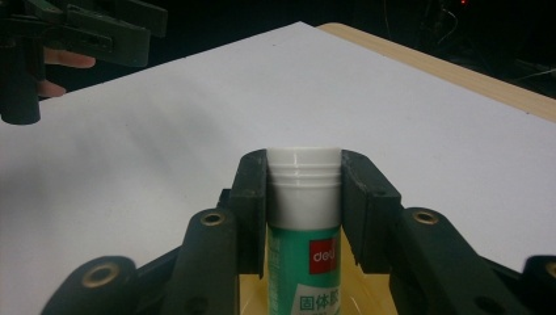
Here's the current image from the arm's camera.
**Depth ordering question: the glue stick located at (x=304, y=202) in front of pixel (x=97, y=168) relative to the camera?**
yes

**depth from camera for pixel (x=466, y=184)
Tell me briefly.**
Roughly 25.1 centimeters from the viewpoint.

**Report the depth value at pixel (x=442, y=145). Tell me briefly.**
Roughly 28.9 centimeters from the viewpoint.

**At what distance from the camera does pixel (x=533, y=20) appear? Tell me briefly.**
Its depth is about 116.1 centimeters.

